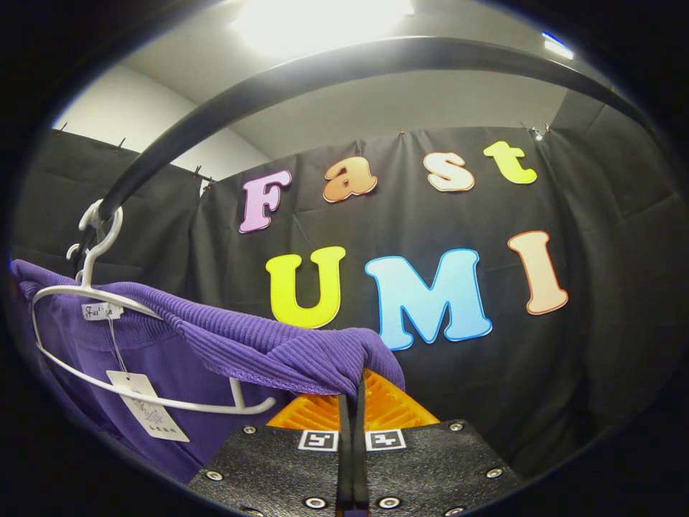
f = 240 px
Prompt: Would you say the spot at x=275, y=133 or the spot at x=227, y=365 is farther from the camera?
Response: The spot at x=275, y=133

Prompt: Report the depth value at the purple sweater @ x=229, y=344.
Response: 9.9 cm

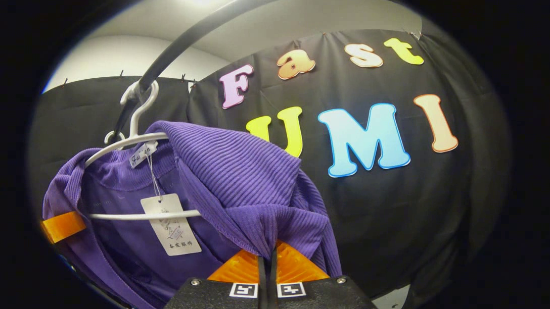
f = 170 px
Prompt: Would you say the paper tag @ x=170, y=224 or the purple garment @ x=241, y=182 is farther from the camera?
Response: The paper tag

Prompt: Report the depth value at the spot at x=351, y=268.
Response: 50.4 cm

